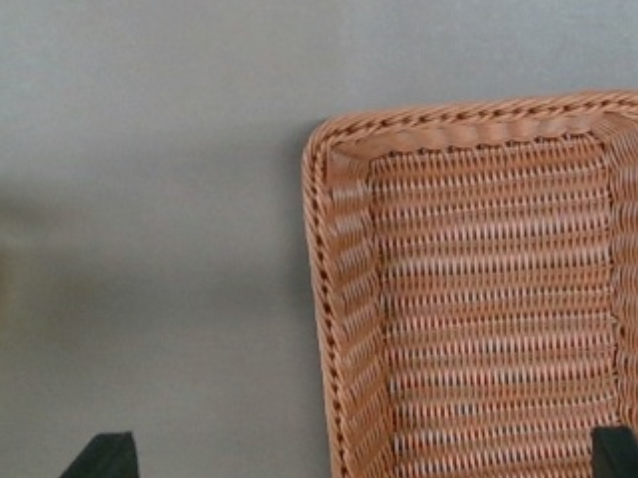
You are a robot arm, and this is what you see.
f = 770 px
How big is the sideways gap from the hand to the basket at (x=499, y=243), and which way? Answer: right 7.3 centimetres
Report the depth value at the basket. Answer: roughly 55.2 centimetres
